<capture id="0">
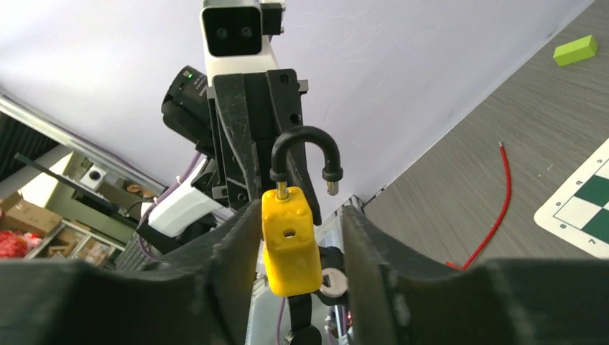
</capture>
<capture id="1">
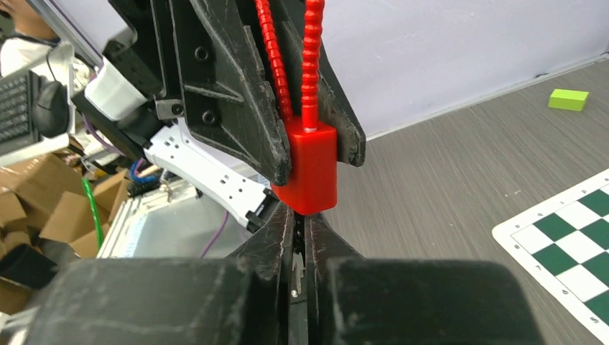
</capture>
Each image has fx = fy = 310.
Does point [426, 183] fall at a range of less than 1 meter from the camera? Yes.
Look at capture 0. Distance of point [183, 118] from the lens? Point [183, 118] sits about 0.316 meters away.
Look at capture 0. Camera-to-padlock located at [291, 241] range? 0.144 meters.
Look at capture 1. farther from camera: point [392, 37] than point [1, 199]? No.
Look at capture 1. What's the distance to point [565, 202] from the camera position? 0.459 meters, roughly.
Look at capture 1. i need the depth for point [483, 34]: Roughly 0.645 meters.
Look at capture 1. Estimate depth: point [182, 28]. Roughly 0.137 meters from the viewpoint.
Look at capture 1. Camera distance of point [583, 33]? Close to 0.658 meters.
